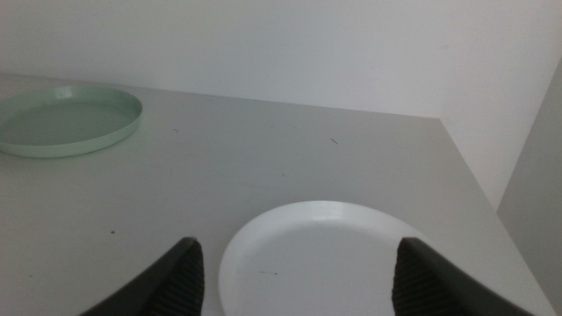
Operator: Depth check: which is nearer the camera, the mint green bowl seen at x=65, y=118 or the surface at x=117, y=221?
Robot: the surface at x=117, y=221
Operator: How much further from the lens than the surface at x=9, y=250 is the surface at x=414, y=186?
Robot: 14.2 centimetres
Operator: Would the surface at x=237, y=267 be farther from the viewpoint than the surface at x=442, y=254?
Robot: no
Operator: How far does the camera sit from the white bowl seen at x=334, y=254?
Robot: 35.6 centimetres
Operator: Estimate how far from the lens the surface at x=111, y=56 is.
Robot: 65.1 centimetres
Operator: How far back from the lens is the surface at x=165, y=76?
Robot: 65.9 centimetres
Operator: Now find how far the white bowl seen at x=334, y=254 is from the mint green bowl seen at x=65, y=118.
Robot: 40.9 centimetres
